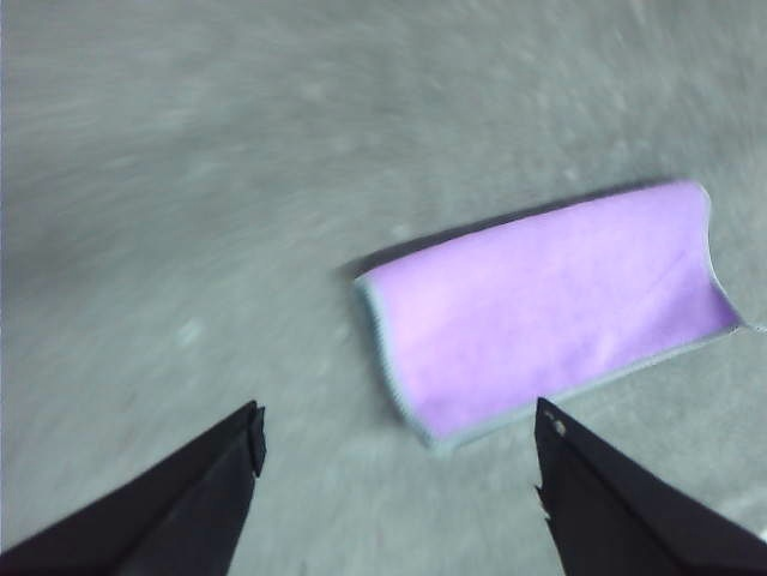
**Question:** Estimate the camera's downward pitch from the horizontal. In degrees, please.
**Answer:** 70 deg

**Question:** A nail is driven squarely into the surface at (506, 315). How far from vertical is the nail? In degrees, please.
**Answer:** 7 deg

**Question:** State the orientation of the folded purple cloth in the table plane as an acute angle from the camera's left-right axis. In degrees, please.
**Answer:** 16 deg

